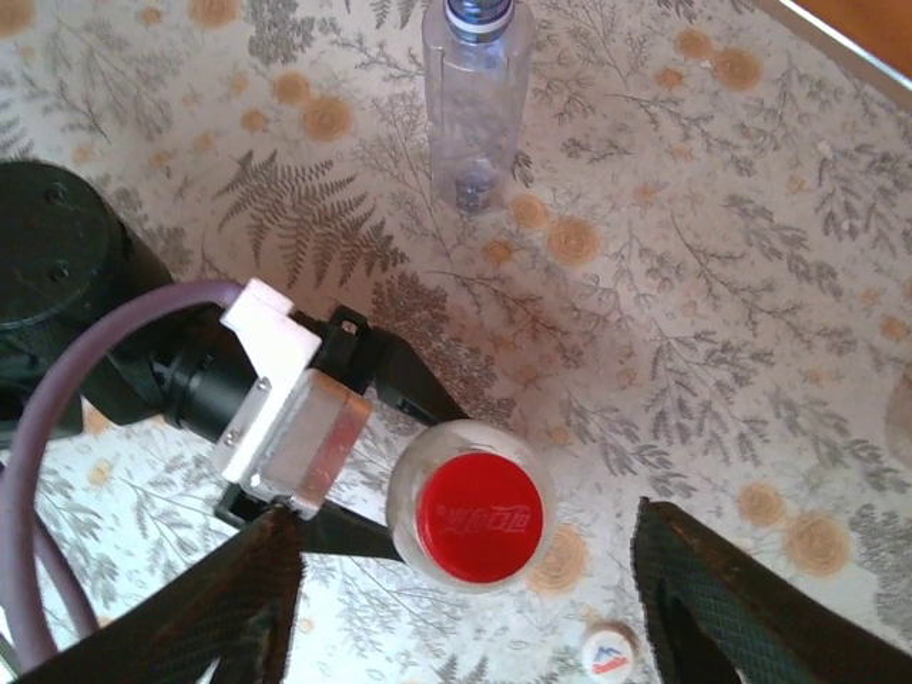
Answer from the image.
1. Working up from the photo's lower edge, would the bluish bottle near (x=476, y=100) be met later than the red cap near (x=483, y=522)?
Yes
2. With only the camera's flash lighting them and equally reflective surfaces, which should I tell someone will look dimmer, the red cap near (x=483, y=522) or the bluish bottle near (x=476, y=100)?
The bluish bottle
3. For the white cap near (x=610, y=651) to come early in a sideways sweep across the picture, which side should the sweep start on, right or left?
Right
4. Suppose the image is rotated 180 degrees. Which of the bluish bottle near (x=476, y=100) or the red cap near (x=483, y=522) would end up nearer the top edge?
The red cap
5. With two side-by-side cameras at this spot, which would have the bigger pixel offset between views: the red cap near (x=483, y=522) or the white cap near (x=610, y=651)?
The red cap
